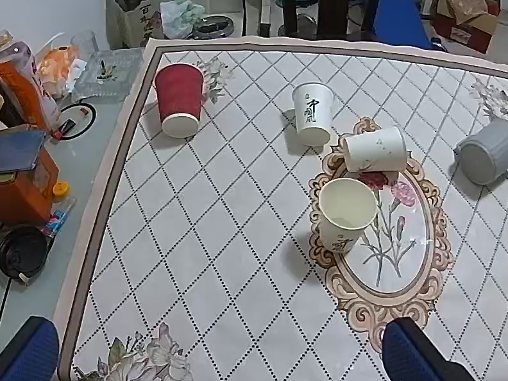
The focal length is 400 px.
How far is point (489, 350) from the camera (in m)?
0.413
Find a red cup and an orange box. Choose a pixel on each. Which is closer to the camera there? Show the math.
Red cup: at (178, 99), depth ≈ 62.6 cm
Orange box: at (16, 186), depth ≈ 51.0 cm
Compare the depths: 51.0 < 62.6
Answer: orange box
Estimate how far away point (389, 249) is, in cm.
51.4
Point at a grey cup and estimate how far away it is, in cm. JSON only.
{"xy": [489, 152], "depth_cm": 49.8}
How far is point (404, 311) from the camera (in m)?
0.463
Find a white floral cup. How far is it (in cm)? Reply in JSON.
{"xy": [376, 148], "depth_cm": 54.3}
